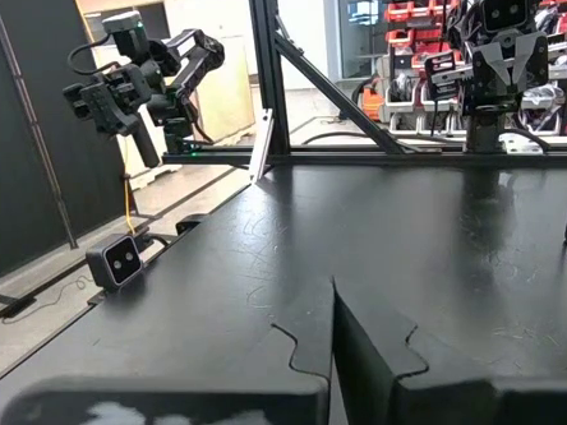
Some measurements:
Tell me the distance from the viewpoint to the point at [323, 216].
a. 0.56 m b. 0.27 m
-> a.
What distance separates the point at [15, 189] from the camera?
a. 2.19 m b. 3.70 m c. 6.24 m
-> a.
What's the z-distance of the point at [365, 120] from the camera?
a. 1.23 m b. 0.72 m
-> b.
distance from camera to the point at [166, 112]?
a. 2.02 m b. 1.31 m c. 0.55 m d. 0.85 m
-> d.
